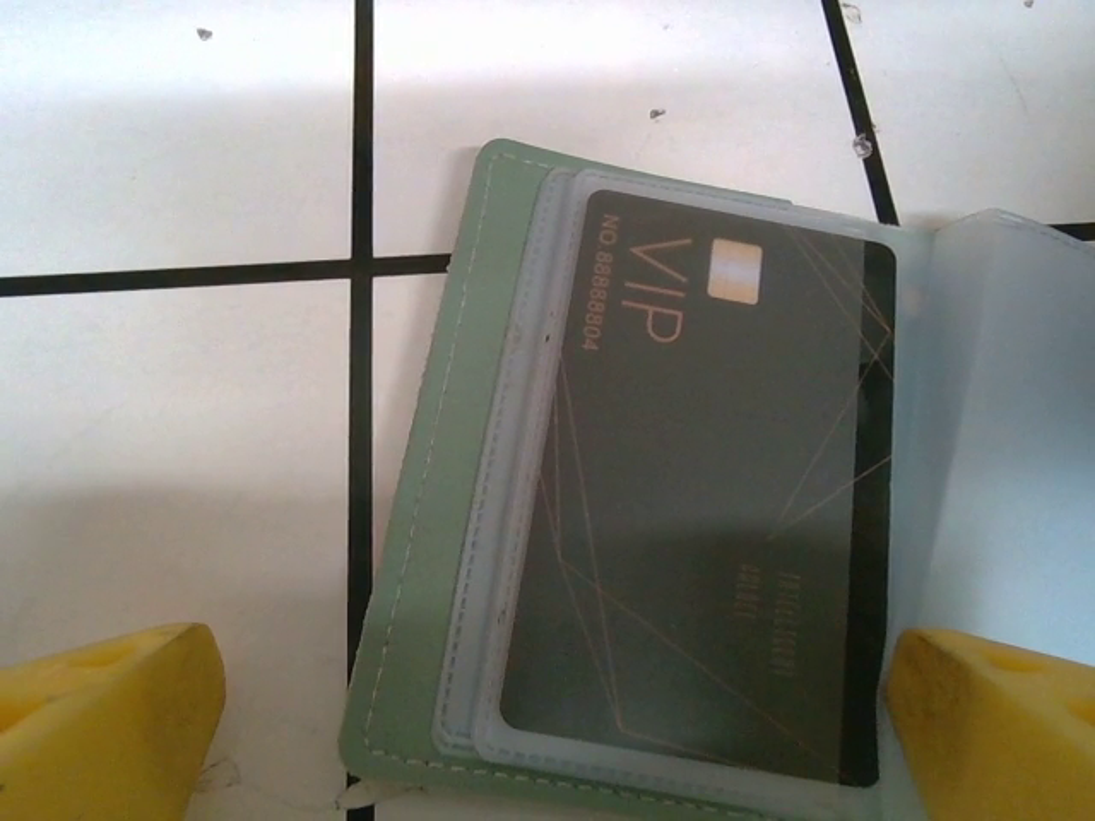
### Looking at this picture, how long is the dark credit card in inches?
3 in

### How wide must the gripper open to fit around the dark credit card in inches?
2 in

